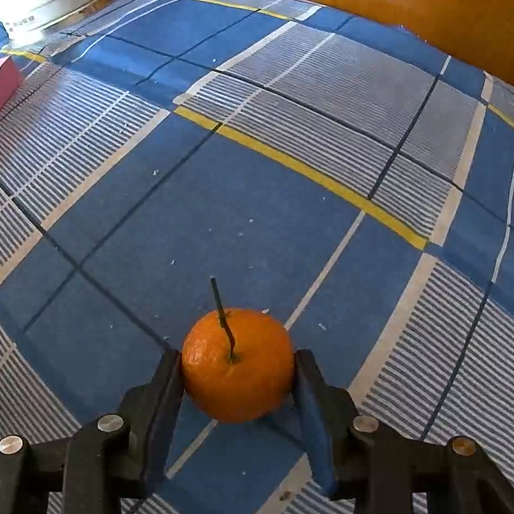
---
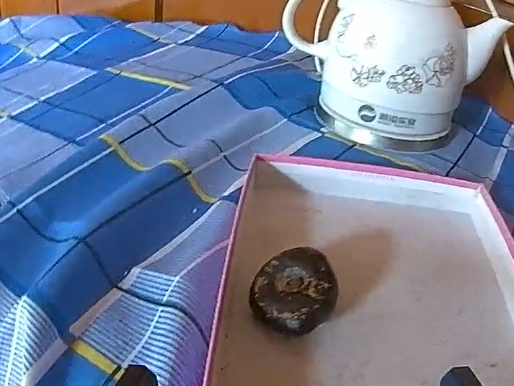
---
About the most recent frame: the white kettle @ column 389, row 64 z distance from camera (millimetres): 374
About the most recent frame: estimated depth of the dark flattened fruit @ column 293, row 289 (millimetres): 233
